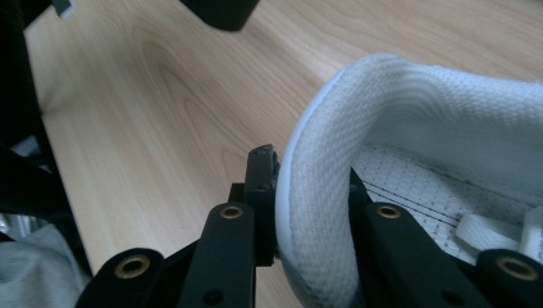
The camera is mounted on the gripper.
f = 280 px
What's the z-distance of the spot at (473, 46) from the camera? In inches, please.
About 6.3in.
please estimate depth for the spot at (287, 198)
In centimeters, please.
Around 6.8cm.
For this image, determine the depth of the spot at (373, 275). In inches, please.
I'd estimate 2.5in.
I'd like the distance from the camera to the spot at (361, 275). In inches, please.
About 2.6in from the camera.
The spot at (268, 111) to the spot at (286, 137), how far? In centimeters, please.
2.5cm
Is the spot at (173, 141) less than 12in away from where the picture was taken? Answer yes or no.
yes
